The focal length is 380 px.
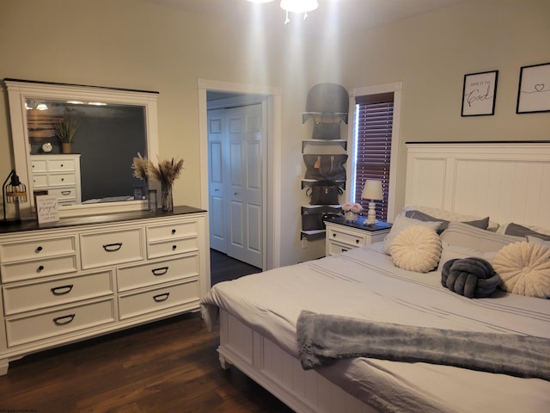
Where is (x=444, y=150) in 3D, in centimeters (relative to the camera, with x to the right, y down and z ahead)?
(149, -49, 335)

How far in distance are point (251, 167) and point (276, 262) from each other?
3.79 ft

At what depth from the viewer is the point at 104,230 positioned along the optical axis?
2.82 m

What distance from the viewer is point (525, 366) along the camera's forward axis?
4.83 feet

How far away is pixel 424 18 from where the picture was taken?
3.46m

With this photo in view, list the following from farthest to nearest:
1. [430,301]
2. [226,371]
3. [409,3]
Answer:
[409,3], [226,371], [430,301]

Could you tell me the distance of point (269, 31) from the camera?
392cm

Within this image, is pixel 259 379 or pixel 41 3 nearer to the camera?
pixel 259 379

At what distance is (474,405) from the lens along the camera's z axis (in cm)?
131

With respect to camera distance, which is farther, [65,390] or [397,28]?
[397,28]

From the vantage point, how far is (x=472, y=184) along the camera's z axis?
3.18 meters

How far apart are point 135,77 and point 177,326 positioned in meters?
2.14

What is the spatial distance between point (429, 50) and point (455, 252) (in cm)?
194

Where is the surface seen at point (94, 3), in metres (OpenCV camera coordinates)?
(-1.41, -1.58, 2.97)

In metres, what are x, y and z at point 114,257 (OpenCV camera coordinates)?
(-1.21, 0.39, 2.90)

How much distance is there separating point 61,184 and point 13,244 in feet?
2.19

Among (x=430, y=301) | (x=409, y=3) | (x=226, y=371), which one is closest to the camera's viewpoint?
(x=430, y=301)

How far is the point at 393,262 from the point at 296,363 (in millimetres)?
1122

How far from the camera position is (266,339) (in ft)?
7.29

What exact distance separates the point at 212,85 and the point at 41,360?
8.68 feet

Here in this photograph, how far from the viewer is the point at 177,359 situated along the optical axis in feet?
8.97

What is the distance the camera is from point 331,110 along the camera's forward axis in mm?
4164

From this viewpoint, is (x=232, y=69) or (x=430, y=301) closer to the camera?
(x=430, y=301)
